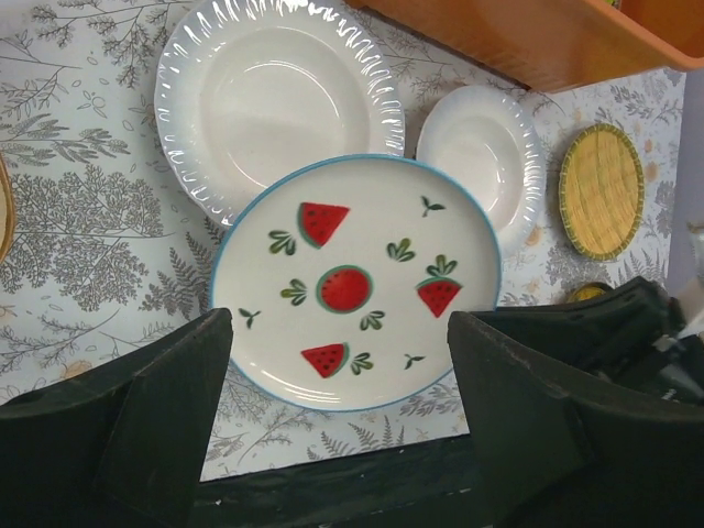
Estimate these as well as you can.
Nearer to the end effector: the fruit plate at 343,272 or the orange tub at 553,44? closer: the fruit plate
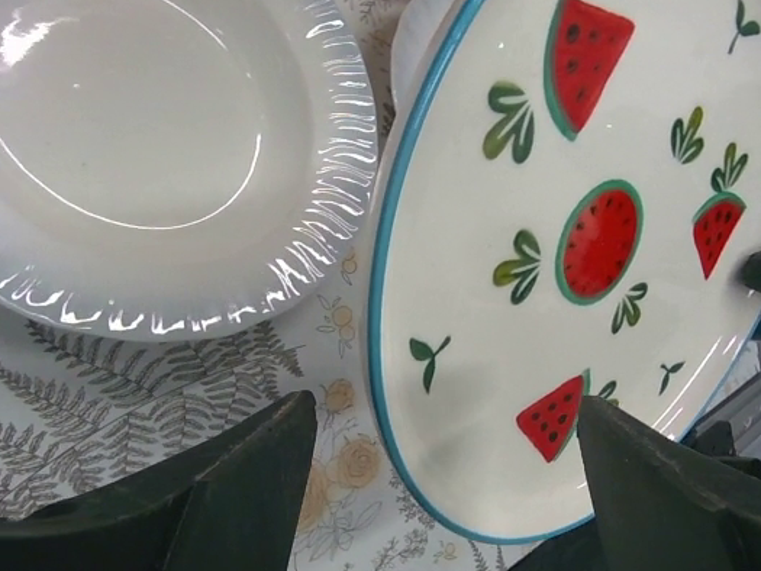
Nearer to the end effector: the fruit plate at 602,142 or the white plate at 187,128? closer: the fruit plate
